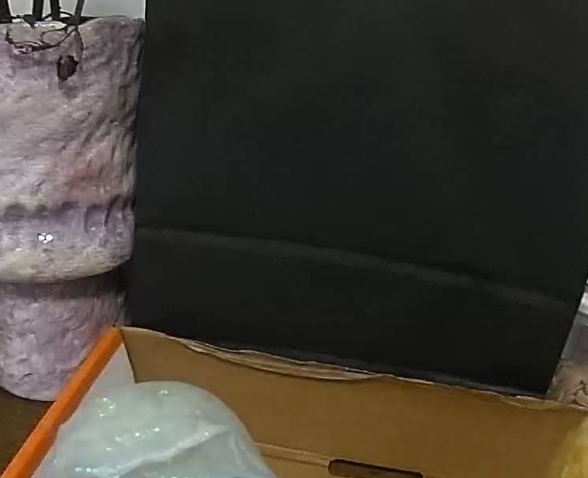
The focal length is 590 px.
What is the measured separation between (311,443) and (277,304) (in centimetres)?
8.5

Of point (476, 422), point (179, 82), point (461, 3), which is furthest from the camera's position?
point (476, 422)

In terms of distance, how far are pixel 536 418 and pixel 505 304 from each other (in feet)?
0.226

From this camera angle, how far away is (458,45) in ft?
0.907

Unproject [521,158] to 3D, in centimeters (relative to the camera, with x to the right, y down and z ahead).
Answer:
(11.8, -4.5, 28.9)

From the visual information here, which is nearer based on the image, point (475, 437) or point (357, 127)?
point (357, 127)

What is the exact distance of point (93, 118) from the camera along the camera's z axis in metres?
0.296

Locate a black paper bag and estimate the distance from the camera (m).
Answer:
(378, 148), 0.297 m

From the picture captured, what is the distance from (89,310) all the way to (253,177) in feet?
0.435

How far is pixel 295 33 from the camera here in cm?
28.3

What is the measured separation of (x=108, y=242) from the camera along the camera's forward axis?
0.321m

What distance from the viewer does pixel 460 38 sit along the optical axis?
0.903ft

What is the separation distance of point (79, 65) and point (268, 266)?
14.5cm

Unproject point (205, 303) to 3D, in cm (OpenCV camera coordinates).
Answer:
(-4.9, 3.6, 32.7)

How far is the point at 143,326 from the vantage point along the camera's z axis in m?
0.332

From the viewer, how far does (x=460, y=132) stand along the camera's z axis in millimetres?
289

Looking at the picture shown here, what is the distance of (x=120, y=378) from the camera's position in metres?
0.304
